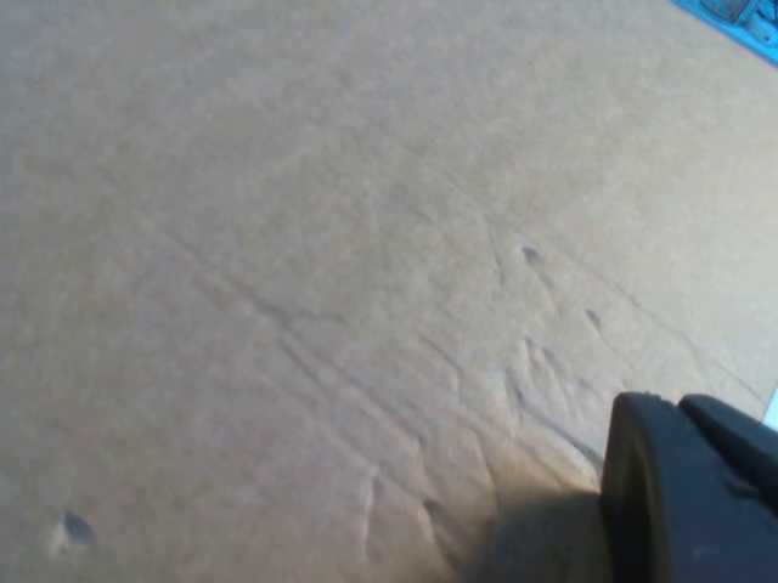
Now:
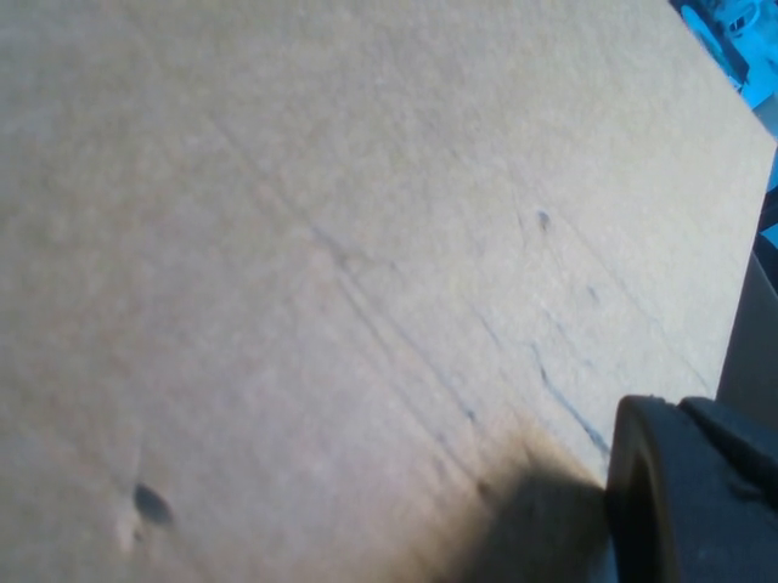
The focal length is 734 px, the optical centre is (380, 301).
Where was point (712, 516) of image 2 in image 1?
on the gripper
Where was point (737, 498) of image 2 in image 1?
on the gripper
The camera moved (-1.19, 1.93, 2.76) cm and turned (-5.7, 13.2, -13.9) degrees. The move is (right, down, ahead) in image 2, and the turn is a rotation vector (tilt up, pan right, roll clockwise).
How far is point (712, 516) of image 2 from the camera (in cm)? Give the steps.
Same point in image 1: it moves with the camera, so can't triangulate
Depth ≈ 8.2 cm
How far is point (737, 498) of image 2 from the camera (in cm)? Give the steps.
Same point in image 1: it moves with the camera, so can't triangulate
Depth ≈ 8.7 cm
